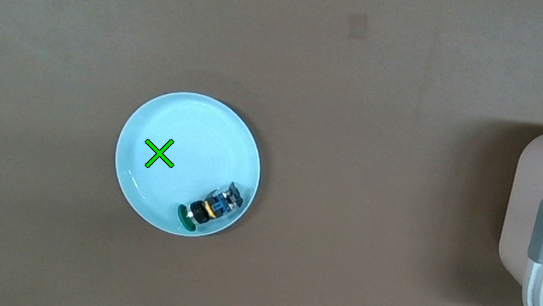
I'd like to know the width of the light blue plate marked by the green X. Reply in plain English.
Somewhere near 18.8 cm.
